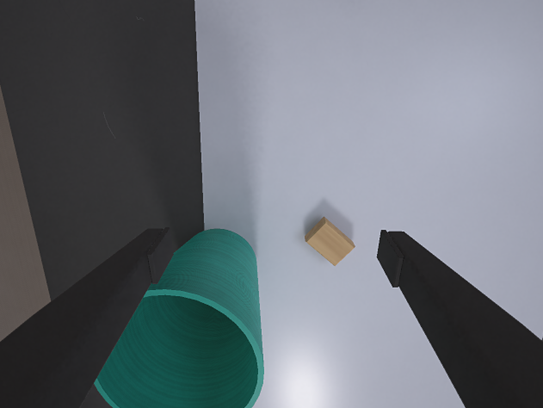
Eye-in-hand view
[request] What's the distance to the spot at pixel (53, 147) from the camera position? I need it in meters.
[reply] 0.247
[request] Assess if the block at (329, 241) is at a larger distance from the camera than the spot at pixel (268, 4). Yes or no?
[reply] yes
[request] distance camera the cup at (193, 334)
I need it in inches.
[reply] 9.1
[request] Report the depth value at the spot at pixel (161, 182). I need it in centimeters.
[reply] 25.2
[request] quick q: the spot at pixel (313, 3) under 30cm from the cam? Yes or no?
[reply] yes
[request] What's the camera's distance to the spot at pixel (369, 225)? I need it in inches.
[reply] 9.9
